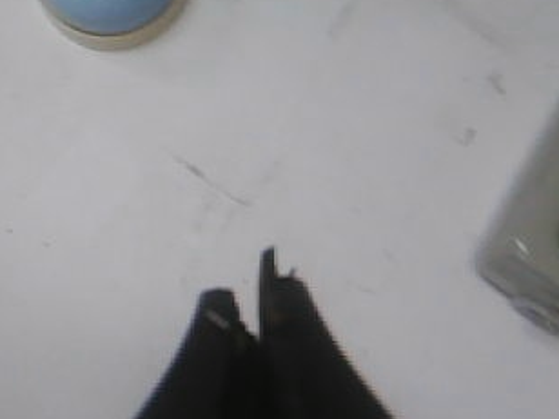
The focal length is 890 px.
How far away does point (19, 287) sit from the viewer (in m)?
0.334

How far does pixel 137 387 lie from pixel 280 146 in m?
0.104

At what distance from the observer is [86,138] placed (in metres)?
0.345

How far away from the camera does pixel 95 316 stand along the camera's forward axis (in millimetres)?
334

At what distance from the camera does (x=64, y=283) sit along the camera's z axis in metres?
0.335

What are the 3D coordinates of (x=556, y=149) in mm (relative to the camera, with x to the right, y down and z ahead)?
(92, -20, 303)

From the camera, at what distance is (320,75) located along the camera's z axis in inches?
13.93

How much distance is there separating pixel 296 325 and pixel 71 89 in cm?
26.7

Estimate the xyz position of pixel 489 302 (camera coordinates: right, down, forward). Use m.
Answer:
(0.078, 0.034, 0.342)

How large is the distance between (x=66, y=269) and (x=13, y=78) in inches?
3.10

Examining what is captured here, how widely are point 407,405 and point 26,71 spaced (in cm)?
19.2

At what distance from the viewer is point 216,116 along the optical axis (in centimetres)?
34.9

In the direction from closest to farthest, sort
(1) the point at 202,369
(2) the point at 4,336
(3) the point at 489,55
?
(1) the point at 202,369 → (2) the point at 4,336 → (3) the point at 489,55

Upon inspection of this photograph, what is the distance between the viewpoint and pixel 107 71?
1.148ft

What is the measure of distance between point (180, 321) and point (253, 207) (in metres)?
0.050

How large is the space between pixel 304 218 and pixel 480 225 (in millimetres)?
67

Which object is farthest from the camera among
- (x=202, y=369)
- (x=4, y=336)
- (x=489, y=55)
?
(x=489, y=55)

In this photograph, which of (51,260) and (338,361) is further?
(51,260)

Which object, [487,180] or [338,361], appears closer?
[338,361]

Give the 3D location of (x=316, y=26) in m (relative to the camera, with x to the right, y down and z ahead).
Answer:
(0.015, -0.074, 0.357)

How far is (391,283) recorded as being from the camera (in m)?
0.342

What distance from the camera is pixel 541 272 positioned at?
29.5cm

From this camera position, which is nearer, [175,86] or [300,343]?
[300,343]
